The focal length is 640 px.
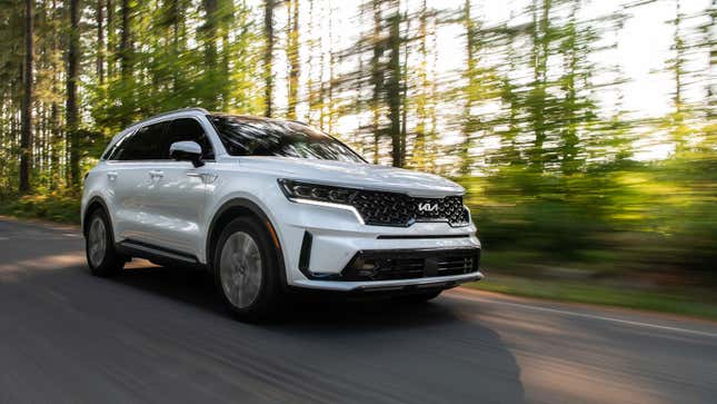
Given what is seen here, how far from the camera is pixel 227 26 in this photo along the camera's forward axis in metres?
14.7

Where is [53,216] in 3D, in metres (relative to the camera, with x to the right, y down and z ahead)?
(-9.72, 0.46, 20.39)

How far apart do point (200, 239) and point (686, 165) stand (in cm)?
516

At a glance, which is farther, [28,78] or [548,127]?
[28,78]

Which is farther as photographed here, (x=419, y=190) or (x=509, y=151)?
(x=509, y=151)

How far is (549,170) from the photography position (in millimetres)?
8438

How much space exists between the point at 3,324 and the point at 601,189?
652cm

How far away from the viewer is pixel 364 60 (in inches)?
448

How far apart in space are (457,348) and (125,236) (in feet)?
12.7

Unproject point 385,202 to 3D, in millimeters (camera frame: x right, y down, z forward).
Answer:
(183, 0, 4375)

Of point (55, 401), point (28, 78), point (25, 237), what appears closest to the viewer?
point (55, 401)

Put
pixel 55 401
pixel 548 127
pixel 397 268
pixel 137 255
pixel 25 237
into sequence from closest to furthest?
pixel 55 401 → pixel 397 268 → pixel 137 255 → pixel 548 127 → pixel 25 237

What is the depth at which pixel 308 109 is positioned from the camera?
1321cm

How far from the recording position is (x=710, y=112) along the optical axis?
7.17 meters

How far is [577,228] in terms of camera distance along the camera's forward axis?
7.60 meters

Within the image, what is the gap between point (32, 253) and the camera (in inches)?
353

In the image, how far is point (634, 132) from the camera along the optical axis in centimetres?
776

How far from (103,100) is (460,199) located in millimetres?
14707

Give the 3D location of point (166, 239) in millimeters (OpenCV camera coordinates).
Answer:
(-1707, 336, 5676)

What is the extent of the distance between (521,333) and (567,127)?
4.57 meters

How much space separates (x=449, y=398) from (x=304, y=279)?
139 cm

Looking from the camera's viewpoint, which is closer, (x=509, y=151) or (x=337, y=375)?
(x=337, y=375)

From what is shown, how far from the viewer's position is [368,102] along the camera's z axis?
11.4 metres
